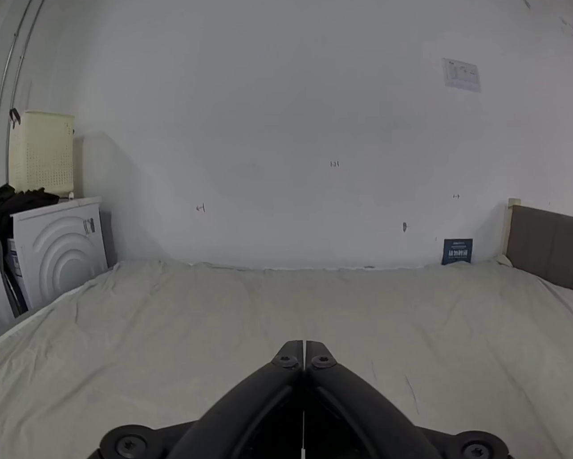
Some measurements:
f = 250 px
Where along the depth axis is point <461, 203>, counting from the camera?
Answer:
Depth: 104.2 centimetres.
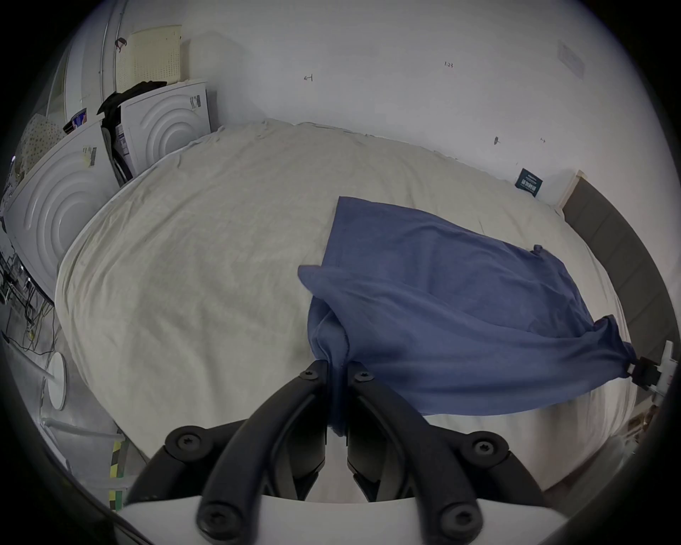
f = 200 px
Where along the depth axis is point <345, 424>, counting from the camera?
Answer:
Depth: 8.1 centimetres.
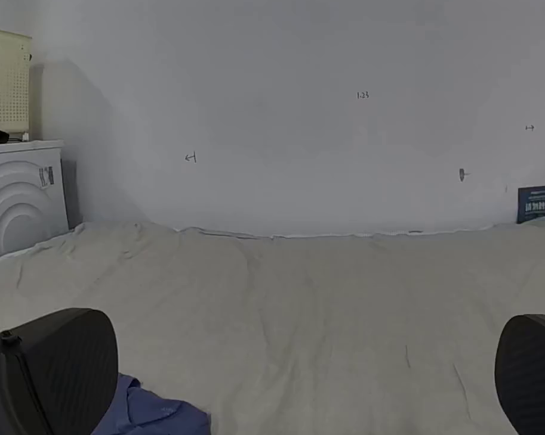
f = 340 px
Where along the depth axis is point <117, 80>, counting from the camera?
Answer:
Depth: 125.7 centimetres.
